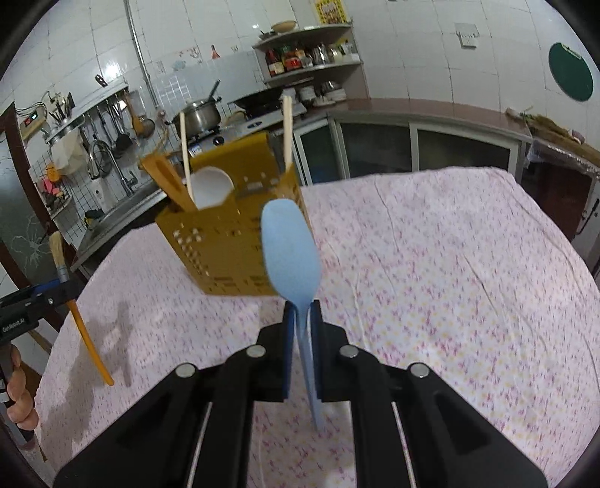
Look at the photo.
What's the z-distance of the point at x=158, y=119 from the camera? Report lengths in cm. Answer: Roughly 105.9 centimetres
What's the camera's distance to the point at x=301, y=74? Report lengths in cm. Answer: Roughly 146.6 centimetres
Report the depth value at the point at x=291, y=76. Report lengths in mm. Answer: Roughly 1454 millimetres
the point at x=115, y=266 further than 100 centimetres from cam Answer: No
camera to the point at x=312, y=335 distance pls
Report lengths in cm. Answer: Roughly 9.3 centimetres
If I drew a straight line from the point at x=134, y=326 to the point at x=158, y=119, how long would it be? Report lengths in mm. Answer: Roughly 1339 millimetres
